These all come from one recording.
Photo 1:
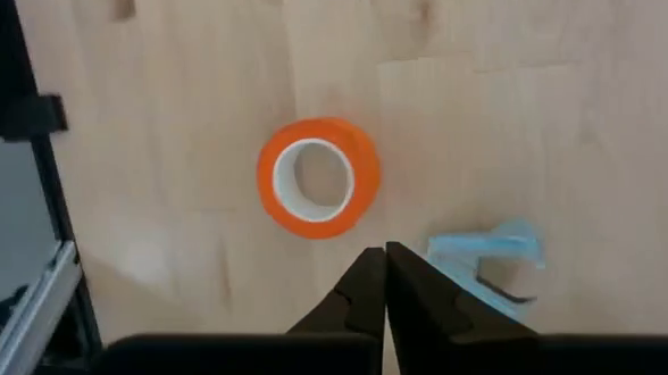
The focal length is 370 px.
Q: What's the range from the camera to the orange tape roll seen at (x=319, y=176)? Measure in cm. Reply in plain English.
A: The camera sees the orange tape roll seen at (x=319, y=176) at a depth of 21.2 centimetres.
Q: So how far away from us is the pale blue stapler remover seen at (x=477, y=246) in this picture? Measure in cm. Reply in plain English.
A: The distance from the camera to the pale blue stapler remover seen at (x=477, y=246) is 18.7 centimetres.
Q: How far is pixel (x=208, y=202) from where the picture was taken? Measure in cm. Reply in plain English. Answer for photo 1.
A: From the lens, pixel (x=208, y=202) is about 23.8 centimetres away.
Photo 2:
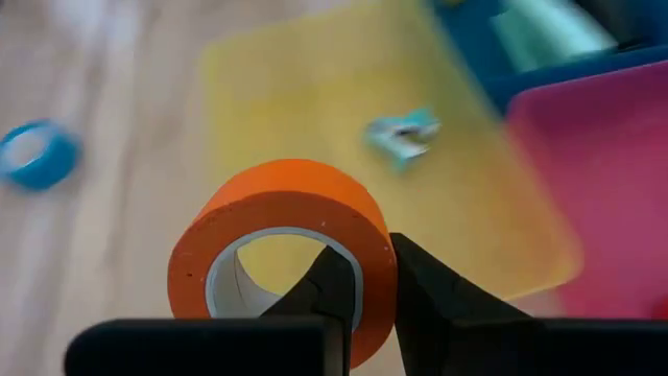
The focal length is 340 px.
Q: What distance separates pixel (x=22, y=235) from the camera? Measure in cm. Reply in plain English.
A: From the lens, pixel (x=22, y=235) is about 29.4 centimetres away.
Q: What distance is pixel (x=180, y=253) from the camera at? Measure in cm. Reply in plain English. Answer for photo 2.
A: Pixel (x=180, y=253) is at a depth of 8.2 centimetres.
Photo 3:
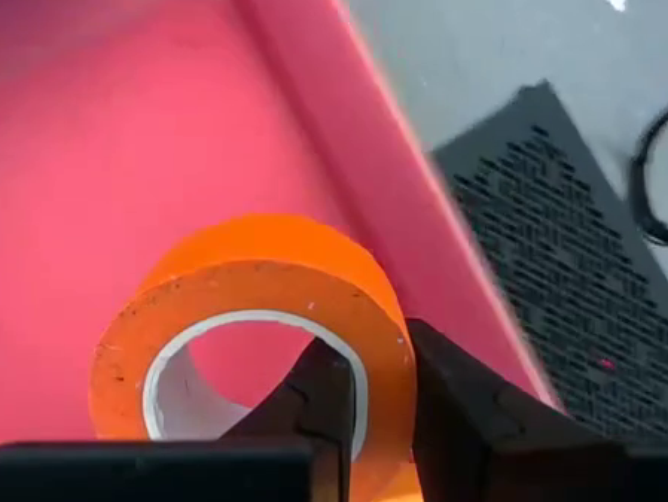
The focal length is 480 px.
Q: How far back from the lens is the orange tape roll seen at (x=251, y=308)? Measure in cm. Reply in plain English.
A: The distance between the lens and the orange tape roll seen at (x=251, y=308) is 8.1 centimetres.
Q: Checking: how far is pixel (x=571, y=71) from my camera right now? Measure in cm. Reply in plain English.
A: The estimated depth of pixel (x=571, y=71) from the camera is 103.4 centimetres.
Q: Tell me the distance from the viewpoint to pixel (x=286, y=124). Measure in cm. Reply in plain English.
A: The camera depth at pixel (x=286, y=124) is 15.4 centimetres.
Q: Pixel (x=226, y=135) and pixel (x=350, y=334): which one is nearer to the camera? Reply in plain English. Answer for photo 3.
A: For pixel (x=226, y=135) versus pixel (x=350, y=334), closer to the camera is pixel (x=350, y=334).
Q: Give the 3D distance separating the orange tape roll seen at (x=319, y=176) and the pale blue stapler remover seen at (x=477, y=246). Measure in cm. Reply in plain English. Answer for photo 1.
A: Going straight from the orange tape roll seen at (x=319, y=176) to the pale blue stapler remover seen at (x=477, y=246) covers 9.5 centimetres.
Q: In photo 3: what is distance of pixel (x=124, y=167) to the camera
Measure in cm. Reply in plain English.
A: Pixel (x=124, y=167) appears at a camera distance of 14.9 centimetres.
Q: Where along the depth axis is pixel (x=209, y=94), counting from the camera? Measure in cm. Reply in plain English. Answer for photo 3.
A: The z-distance from the camera to pixel (x=209, y=94) is 15.3 centimetres.
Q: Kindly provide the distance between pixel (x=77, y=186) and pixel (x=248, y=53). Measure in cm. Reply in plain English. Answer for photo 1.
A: Between pixel (x=77, y=186) and pixel (x=248, y=53), the distance is 16.6 centimetres.
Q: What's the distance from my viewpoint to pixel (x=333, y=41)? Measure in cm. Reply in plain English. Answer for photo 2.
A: The depth of pixel (x=333, y=41) is 29.5 centimetres.
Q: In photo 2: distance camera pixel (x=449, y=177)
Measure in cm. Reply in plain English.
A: The range from the camera to pixel (x=449, y=177) is 27.1 centimetres.
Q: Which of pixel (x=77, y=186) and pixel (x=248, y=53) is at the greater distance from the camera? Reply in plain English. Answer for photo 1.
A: In terms of distance to the camera, between pixel (x=77, y=186) and pixel (x=248, y=53) the larger belongs to pixel (x=77, y=186).
